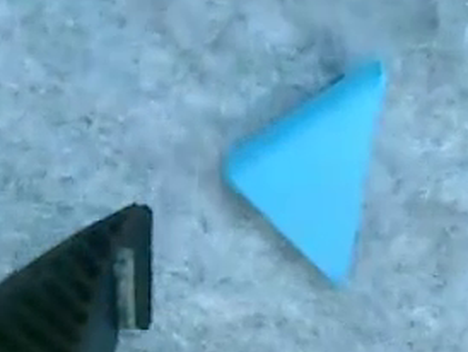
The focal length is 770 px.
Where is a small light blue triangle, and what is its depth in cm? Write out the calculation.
Position in the image: (301, 170)
Opposite edges: (231, 150), (366, 174)
Span in the image = √((366 − 231)² + (174 − 150)²) = 137 px
Physical span ≈ 2.4 cm
Depth = focal length × physical span ÷ span in the image = 770 × 2.4 ÷ 137 = 13.5 cm
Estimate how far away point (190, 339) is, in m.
0.164
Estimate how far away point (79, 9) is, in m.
0.129
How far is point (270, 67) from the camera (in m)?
0.133
